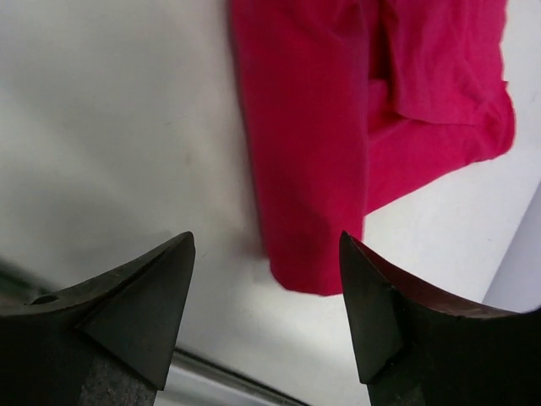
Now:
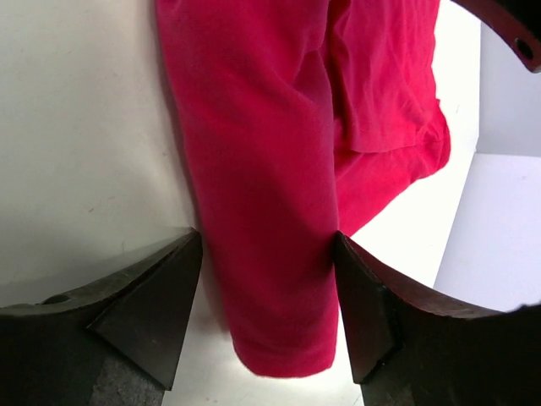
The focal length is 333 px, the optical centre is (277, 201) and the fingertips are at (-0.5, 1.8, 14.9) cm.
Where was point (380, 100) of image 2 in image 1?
[433, 70]
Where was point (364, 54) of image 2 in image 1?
[417, 21]
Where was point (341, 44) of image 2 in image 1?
[391, 9]
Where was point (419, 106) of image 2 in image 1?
[478, 83]
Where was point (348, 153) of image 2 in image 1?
[393, 116]
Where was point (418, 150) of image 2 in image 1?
[475, 131]
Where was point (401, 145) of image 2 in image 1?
[456, 121]
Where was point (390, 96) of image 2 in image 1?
[445, 68]
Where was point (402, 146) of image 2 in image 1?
[457, 123]
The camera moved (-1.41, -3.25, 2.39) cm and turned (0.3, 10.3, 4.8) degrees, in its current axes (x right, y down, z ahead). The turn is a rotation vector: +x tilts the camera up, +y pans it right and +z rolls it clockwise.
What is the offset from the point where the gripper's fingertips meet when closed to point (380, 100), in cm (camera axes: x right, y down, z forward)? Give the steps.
Match in image 1: (433, 70)
Lens distortion: small
With the camera's turn undone = (433, 70) rotated by (-0.3, -10.3, -4.8) degrees = (354, 70)
Parallax in y = 70 − 100 = -30 px
Pixels from centre = 70 − 201 = -131 px
Depth = (focal length × move down − pixels from centre × move ahead) / parallax = (333 × (-3.25) − (-131) × 2.39) / (-30) = (-1082.25 − (-313.09)) / (-30) = -769.16 / (-30) = 25.6 cm
Right of the camera = (x − centre x) × depth / focal length = (380 − 277) × 25.6 / 333 = 7.9 cm
Down from the camera = (y − centre y) × depth / focal length = (100 − 201) × 25.6 / 333 = -7.8 cm
From the fingertips = (right, down, depth) − fingertips = (7.9, -7.8, 25.6) − (-0.5, 1.8, 14.9) = (8.4, -9.6, 10.7) cm
Would the fingertips close on that exact spot? no
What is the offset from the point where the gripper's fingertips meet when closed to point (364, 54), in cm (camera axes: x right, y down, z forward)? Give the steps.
Match in image 1: (417, 21)
Lens distortion: small
With the camera's turn undone = (417, 21) rotated by (-0.3, -10.3, -4.8) degrees = (336, 24)
Parallax in y = 24 − 54 = -30 px
Pixels from centre = 24 − 201 = -177 px
Depth = (focal length × move down − pixels from centre × move ahead) / parallax = (333 × (-3.25) − (-177) × 2.39) / (-30) = (-1082.25 − (-423.03)) / (-30) = -659.22 / (-30) = 22.0 cm
Right of the camera = (x − centre x) × depth / focal length = (364 − 277) × 22.0 / 333 = 5.7 cm
Down from the camera = (y − centre y) × depth / focal length = (54 − 201) × 22.0 / 333 = -9.7 cm
From the fingertips = (right, down, depth) − fingertips = (5.7, -9.7, 22.0) − (-0.5, 1.8, 14.9) = (6.2, -11.5, 7.1) cm
Would the fingertips close on that exact spot? no
